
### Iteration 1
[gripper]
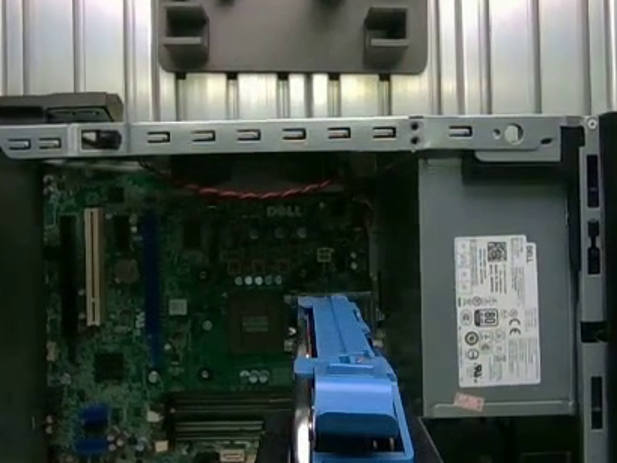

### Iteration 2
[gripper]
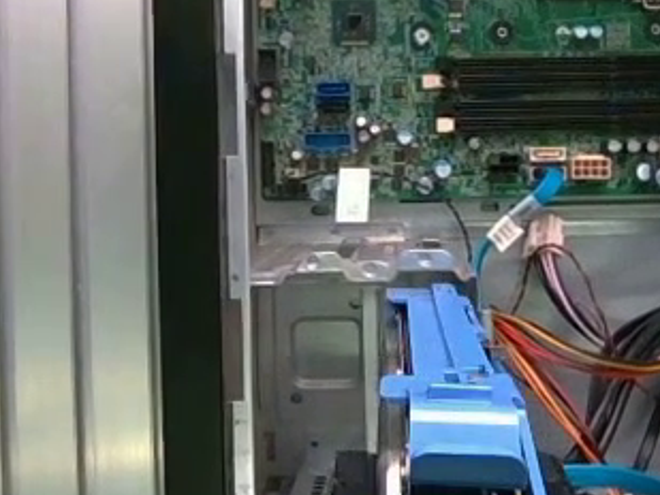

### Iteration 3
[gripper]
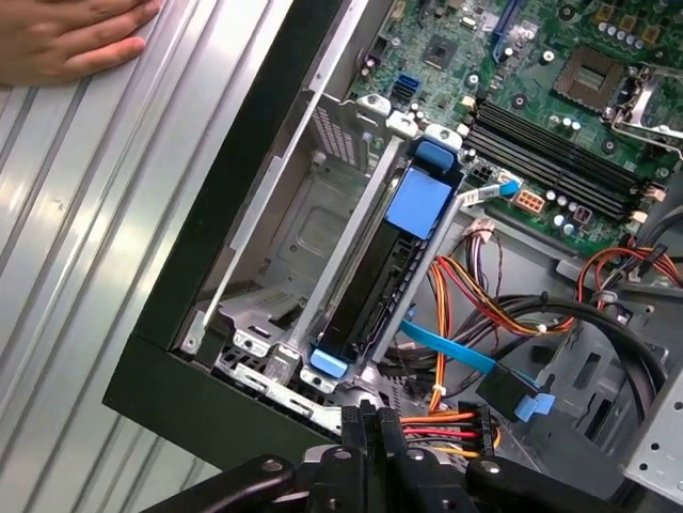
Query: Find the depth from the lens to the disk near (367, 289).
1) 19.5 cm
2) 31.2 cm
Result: 1) 19.5 cm
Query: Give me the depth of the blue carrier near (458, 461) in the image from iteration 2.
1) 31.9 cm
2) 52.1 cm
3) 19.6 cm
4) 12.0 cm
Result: 4) 12.0 cm
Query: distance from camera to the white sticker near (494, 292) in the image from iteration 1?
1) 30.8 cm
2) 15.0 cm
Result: 1) 30.8 cm
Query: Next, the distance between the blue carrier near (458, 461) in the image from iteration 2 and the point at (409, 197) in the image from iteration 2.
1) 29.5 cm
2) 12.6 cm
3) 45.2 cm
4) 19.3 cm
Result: 1) 29.5 cm
